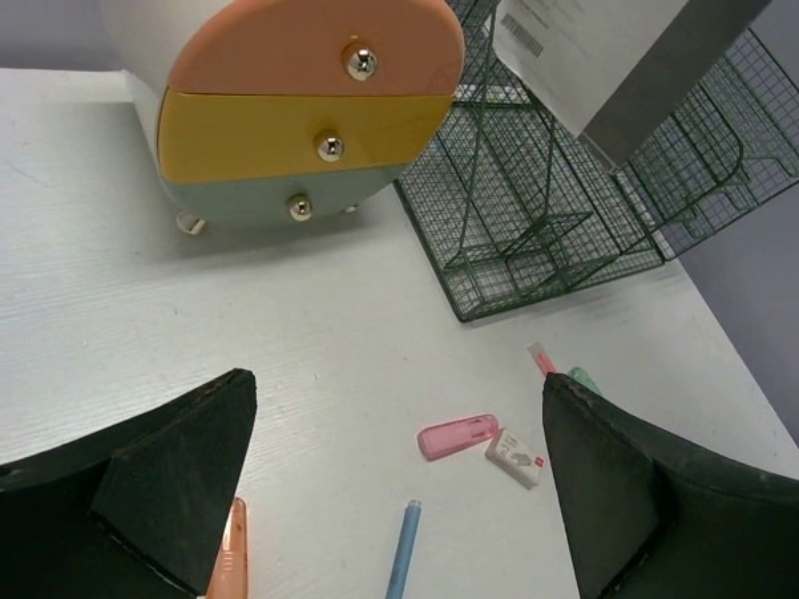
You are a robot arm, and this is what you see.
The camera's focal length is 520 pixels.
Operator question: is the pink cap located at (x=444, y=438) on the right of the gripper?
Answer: Yes.
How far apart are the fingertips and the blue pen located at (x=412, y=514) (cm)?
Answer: About 31.5 cm.
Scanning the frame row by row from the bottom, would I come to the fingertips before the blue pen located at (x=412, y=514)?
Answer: No.
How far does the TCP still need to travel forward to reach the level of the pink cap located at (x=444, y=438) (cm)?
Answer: About 13.6 cm.
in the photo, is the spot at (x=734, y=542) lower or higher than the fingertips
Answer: Lower.
